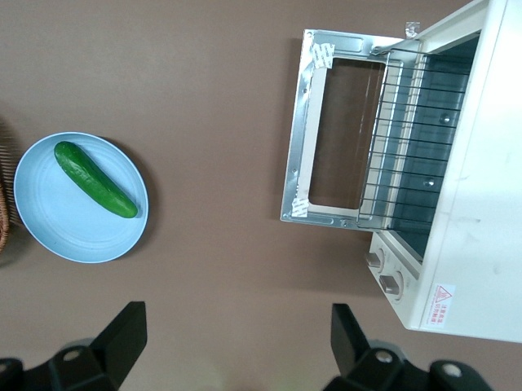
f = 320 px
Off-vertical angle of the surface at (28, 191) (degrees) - 60 deg
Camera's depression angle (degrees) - 76 deg
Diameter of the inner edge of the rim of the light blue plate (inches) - 8.3 inches
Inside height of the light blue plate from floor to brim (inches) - 0.9 inches
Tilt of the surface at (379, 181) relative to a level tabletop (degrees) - 18 deg
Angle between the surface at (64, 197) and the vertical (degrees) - 88 deg
